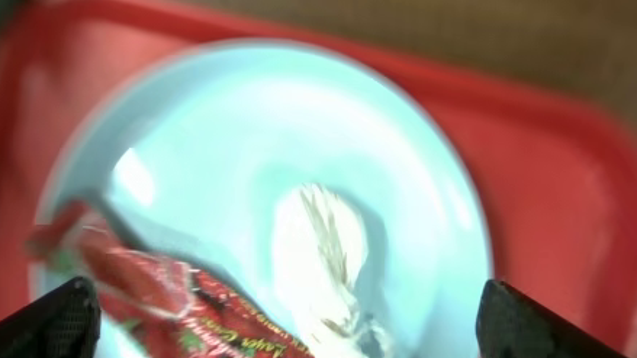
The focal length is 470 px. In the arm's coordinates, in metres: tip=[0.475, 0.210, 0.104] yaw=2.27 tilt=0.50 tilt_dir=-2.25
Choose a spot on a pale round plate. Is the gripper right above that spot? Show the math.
Pale round plate: at (260, 116)
Where the gripper would land: (313, 226)
Gap right in the image ≈ -0.024 m
Gap up in the image ≈ 0.048 m
Image right, in the arm's axes = (cos(yaw), sin(yaw)) = (cos(2.27), sin(2.27)) = (-0.644, 0.765)
Image up, in the arm's axes = (-sin(yaw), cos(yaw)) = (-0.765, -0.644)
Move = gap right × image right + gap up × image up = -0.024 × (-0.644, 0.765) + 0.048 × (-0.765, -0.644) = (-0.021, -0.049) m
New position = tip + move = (0.475, 0.210) + (-0.021, -0.049) = (0.454, 0.161) m
Distance to move = √((-0.021)² + (-0.049)²) = 0.053 m
Lined up (within 0.02 m)? 0.053 ≥ 0.02, so no
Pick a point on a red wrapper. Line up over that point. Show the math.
Red wrapper: at (209, 338)
Where the gripper would land: (313, 226)
Gap right in the image ≈ -0.043 m
Gap up in the image ≈ -0.046 m
Image right, in the arm's axes = (cos(yaw), sin(yaw)) = (cos(2.27), sin(2.27)) = (-0.644, 0.765)
Image up, in the arm's axes = (-sin(yaw), cos(yaw)) = (-0.765, -0.644)
Move = gap right × image right + gap up × image up = -0.043 × (-0.644, 0.765) + (-0.046) × (-0.765, -0.644) = (0.063, -0.003) m
New position = tip + move = (0.475, 0.210) + (0.063, -0.003) = (0.538, 0.207) m
Distance to move = √(0.063² + (-0.003)²) = 0.063 m
Lined up before the move (within 0.02 m)? 0.063 ≥ 0.02, so no
